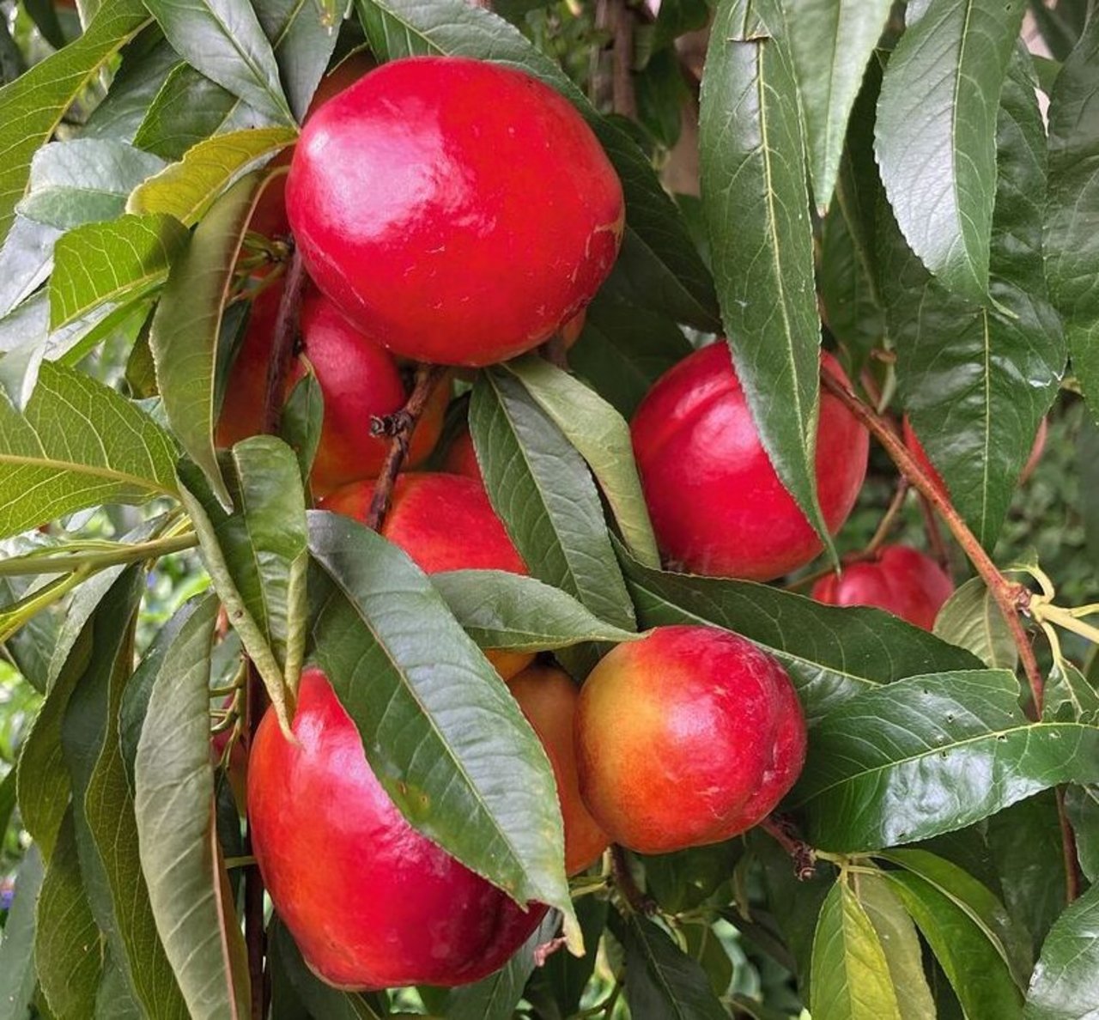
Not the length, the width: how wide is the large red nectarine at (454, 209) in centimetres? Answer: Approximately 7.0 centimeters.
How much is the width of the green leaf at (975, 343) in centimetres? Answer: It measures about 4.0 centimeters.
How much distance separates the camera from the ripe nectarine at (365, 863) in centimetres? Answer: Approximately 37.1 centimeters.
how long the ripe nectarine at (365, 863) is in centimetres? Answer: close to 6.6 centimeters
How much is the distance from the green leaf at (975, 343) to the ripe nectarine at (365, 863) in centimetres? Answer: I get 18.8 centimeters.
